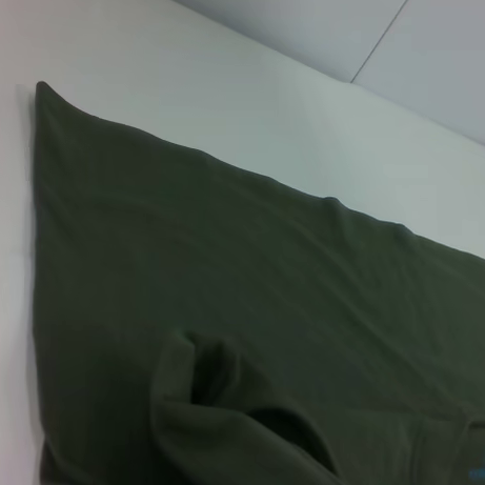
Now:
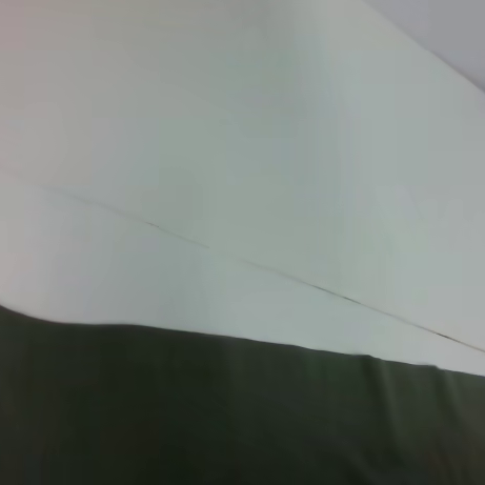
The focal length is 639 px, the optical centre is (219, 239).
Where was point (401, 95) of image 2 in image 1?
[423, 165]
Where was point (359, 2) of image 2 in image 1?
[363, 92]
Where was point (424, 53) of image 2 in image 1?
[436, 127]
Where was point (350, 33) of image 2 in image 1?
[361, 117]
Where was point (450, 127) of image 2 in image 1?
[480, 189]
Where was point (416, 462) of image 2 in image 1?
out of view
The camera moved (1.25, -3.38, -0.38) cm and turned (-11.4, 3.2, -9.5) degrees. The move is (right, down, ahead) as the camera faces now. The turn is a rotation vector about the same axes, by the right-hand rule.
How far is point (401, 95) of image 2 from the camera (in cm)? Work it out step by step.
Match in image 1: (423, 165)
Lens distortion: small
With the camera's turn undone = (423, 165) rotated by (11.4, -3.2, 9.5) degrees = (412, 68)
Disparity in y = 68 − 95 = -27 px
Pixels from centre = 68 − 239 = -171 px
Depth = (focal length × move down − pixels from centre × move ahead) ÷ disparity = (639 × (-3.38) − (-171) × (-0.38)) ÷ (-27) = (-2159.82 − 64.98) ÷ (-27) = -2224.8 ÷ (-27) = 82.4 cm
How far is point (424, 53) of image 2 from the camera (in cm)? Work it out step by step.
Match in image 1: (436, 127)
Lens distortion: small
With the camera's turn undone = (436, 127) rotated by (11.4, -3.2, 9.5) degrees = (433, 30)
Disparity in y = 30 − 53 = -23 px
Pixels from centre = 30 − 239 = -209 px
Depth = (focal length × move down − pixels from centre × move ahead) ÷ disparity = (639 × (-3.38) − (-209) × (-0.38)) ÷ (-23) = (-2159.82 − 79.42) ÷ (-23) = -2239.24 ÷ (-23) = 97.4 cm
